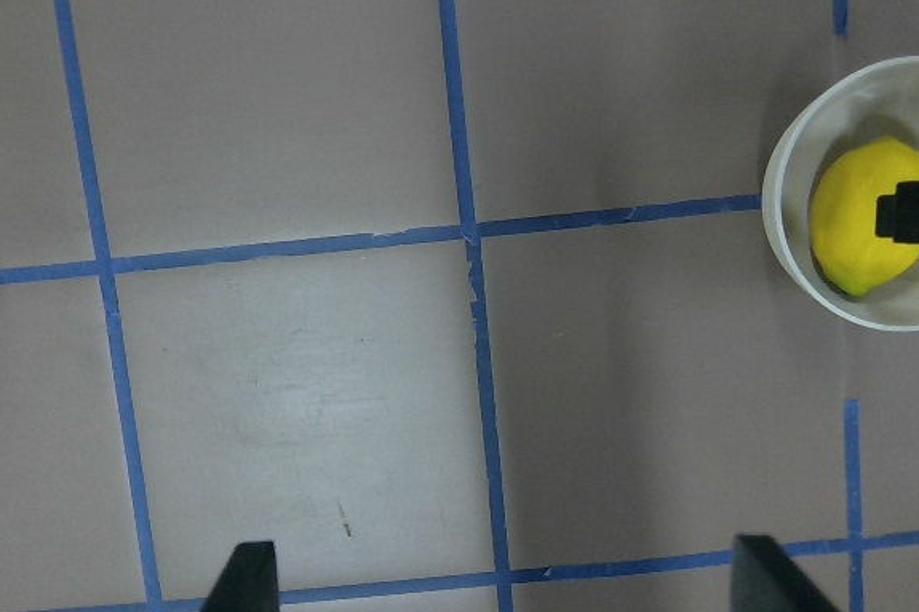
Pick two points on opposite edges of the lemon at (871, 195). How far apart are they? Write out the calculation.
Actual size ≈ 9.5 cm
Edge pixels: (854, 296), (882, 137)
Size in pixels = √((882 - 854)² + (296 - 137)²) = 161 px
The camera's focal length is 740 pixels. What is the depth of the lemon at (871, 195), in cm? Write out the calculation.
Distance from the camera = focal length · actual size / size in pixels = 740 · 9.5 / 161 = 43.7 cm
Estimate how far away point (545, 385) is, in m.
0.49
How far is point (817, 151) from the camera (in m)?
0.47
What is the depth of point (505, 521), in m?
0.50
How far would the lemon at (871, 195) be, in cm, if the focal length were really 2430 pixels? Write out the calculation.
Distance from the camera = focal length · actual size / size in pixels = 2430 · 9.5 / 161 = 143.4 cm
